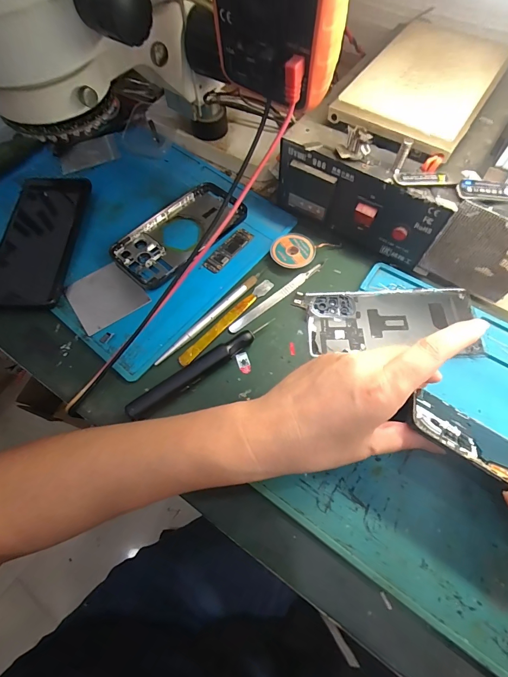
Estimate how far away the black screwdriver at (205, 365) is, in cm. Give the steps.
Edge pixels: (127, 417), (269, 323)
Real size across the view ≈ 14.8 cm
Size in the image = √((269 − 127)² + (417 − 323)²) = 170 px
Focal length ≈ 330 px
Distance from the camera = focal length × real size ÷ size in the image = 330 × 14.8 ÷ 170 = 28.7 cm
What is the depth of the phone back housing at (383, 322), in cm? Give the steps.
Edge pixels: (306, 326), (472, 319)
Real size across the view ≈ 15.4 cm
Size in the image = √((472 − 306)² + (326 − 319)²) = 166 px
Distance from the camera = focal length × real size ÷ size in the image = 330 × 15.4 ÷ 166 = 30.6 cm
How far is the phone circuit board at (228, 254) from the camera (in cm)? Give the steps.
Edge pixels: (207, 269), (247, 231)
Real size across the view ≈ 5.8 cm
Size in the image = √((247 − 207)² + (269 − 231)²) = 55 px
Distance from the camera = focal length × real size ÷ size in the image = 330 × 5.8 ÷ 55 = 34.8 cm
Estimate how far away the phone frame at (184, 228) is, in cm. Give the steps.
Edge pixels: (122, 269), (225, 192)
Real size across the view ≈ 13.6 cm
Size in the image = √((225 − 122)² + (269 − 192)²) = 129 px
Distance from the camera = focal length × real size ÷ size in the image = 330 × 13.6 ÷ 129 = 34.8 cm
